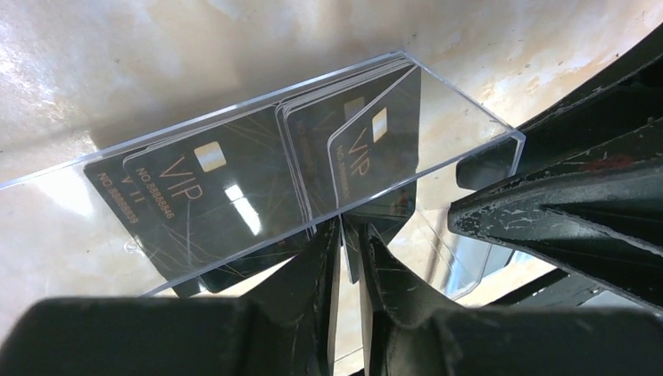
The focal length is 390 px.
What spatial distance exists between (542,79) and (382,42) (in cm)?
10.0

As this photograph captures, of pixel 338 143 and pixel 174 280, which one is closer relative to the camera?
pixel 338 143

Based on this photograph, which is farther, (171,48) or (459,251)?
(459,251)

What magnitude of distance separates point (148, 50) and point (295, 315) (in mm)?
95

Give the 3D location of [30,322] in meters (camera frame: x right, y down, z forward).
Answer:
(-0.026, 0.012, 0.034)

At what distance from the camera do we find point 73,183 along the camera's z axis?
0.138 m

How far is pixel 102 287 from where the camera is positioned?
176 mm

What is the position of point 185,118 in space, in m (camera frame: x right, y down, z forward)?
(-0.051, -0.024, 0.137)

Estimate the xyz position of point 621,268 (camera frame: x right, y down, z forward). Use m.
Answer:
(0.092, 0.026, 0.118)

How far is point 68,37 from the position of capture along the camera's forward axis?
0.109 meters

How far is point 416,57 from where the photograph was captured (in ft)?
0.502

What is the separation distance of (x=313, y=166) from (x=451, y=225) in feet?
0.182

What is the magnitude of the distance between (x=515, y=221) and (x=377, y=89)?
2.72 inches

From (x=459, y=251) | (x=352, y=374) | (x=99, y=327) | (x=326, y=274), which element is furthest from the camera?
(x=352, y=374)

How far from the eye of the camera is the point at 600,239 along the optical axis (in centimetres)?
11.7

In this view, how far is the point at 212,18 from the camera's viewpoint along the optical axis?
118mm

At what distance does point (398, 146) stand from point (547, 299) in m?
0.399

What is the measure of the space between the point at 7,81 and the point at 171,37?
4.6cm

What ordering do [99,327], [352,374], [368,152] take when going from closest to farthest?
[99,327]
[368,152]
[352,374]

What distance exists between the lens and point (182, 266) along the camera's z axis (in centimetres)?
16.9

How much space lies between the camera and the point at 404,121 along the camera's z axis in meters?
0.149

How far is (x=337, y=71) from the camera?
14.6 cm

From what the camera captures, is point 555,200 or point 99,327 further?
point 555,200
